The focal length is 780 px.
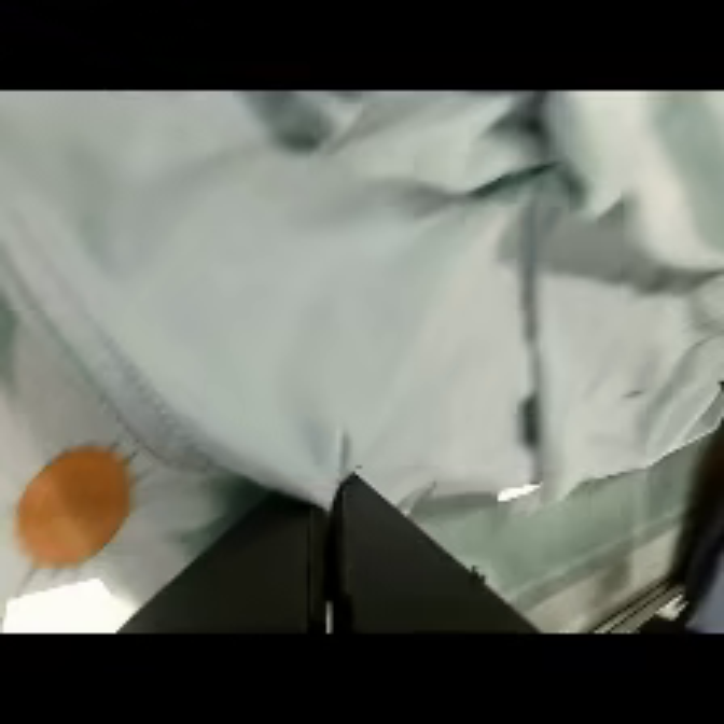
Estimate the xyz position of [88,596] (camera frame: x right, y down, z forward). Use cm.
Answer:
(-7.9, 7.0, 24.6)

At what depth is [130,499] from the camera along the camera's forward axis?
0.818 feet

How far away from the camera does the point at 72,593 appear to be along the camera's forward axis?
24.2cm

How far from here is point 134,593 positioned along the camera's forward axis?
25.8 cm

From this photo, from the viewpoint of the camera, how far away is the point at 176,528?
0.264 m

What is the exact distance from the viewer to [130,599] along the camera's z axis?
25.8 cm

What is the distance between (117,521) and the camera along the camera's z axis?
248 millimetres

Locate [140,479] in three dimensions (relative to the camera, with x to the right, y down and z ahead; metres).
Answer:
(-0.063, 0.034, 0.250)

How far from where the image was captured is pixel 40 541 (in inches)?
9.06

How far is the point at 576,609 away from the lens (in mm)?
537

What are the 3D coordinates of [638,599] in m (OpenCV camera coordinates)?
(0.241, 0.180, 0.621)

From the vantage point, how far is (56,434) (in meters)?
0.225
